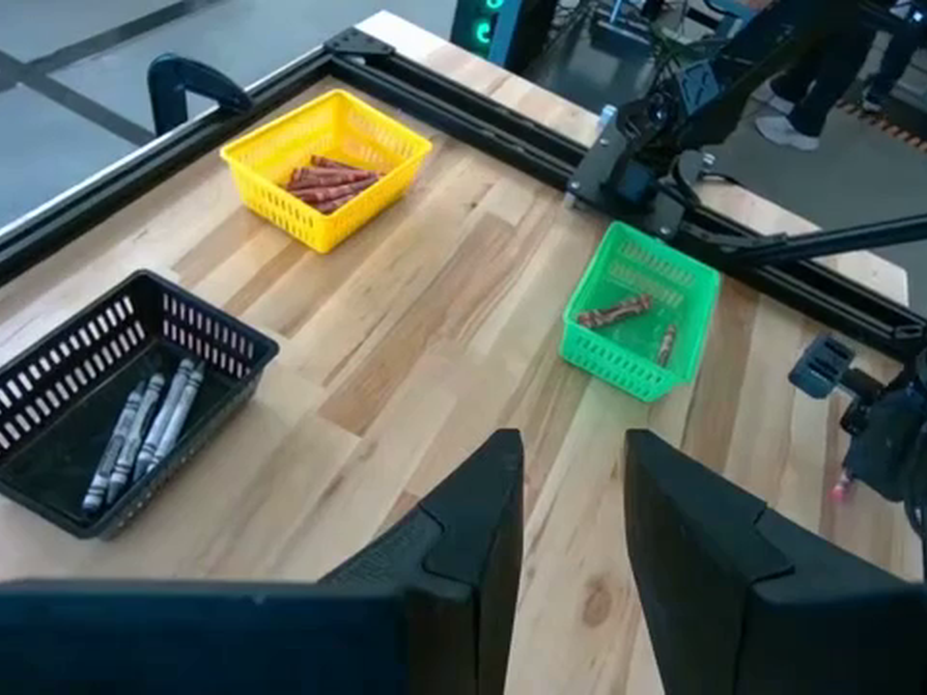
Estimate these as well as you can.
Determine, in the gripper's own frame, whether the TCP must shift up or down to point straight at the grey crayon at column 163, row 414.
Down.

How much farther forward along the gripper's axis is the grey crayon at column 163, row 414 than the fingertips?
27.0cm.

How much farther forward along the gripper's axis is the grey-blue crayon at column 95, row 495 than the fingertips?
21.9cm.

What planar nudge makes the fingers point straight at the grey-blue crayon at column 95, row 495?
26.4cm left; 14.9cm down.

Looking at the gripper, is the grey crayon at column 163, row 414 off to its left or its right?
Left.

